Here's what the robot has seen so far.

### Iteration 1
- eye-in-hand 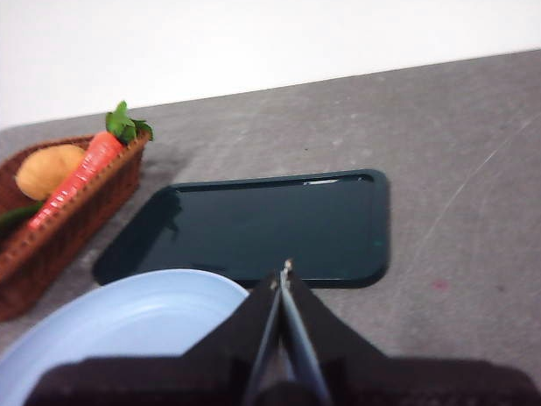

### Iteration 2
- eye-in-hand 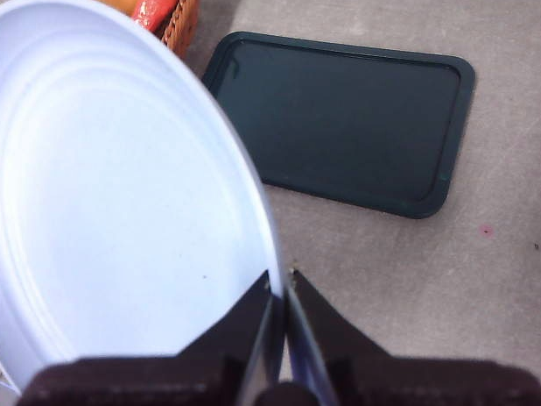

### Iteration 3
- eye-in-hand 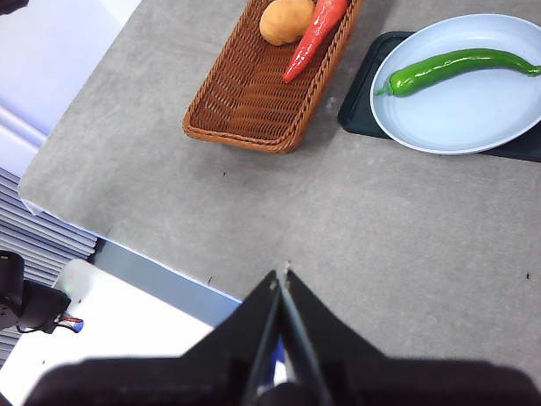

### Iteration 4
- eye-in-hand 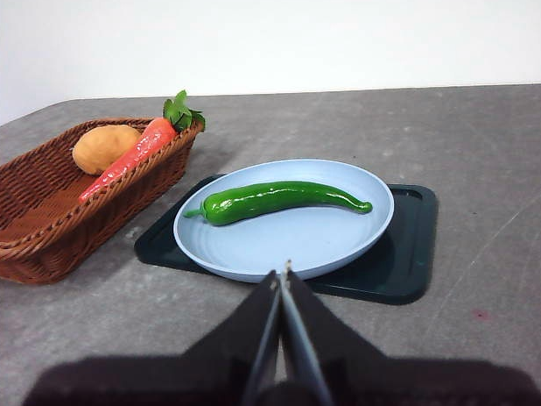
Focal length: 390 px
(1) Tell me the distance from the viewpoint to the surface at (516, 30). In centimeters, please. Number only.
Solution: 58.6
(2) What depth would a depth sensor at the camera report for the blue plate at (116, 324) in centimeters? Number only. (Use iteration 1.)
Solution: 30.3
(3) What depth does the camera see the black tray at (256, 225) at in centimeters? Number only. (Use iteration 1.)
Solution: 37.1
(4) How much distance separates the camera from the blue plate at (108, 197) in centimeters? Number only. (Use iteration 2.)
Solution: 17.7
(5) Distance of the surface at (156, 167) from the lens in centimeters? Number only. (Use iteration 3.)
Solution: 63.9
